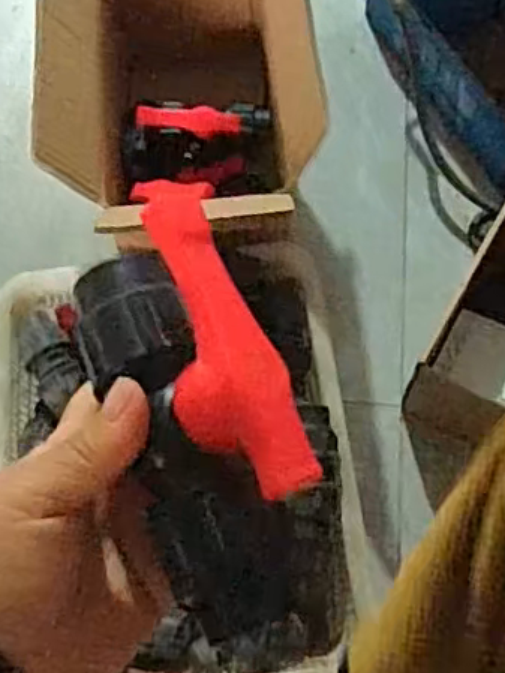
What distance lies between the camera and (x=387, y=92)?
1.039 meters

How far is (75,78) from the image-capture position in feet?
2.530

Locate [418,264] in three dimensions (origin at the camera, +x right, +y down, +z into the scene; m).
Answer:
(0.186, -0.082, 0.948)

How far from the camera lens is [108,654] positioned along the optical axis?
29.4 centimetres

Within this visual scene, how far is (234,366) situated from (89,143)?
0.557 m

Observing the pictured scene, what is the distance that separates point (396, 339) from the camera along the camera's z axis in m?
0.900

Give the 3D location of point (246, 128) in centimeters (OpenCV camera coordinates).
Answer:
(-0.6, -21.5, 86.3)

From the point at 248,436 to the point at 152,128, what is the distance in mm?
653

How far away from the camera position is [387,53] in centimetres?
105.5

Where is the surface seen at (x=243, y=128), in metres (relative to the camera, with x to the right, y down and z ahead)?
(-0.009, -0.215, 0.862)

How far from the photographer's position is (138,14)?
949 millimetres

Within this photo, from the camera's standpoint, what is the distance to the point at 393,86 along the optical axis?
1.040m

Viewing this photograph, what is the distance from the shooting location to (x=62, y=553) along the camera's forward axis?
28.2 centimetres

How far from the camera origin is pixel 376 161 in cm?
101.2
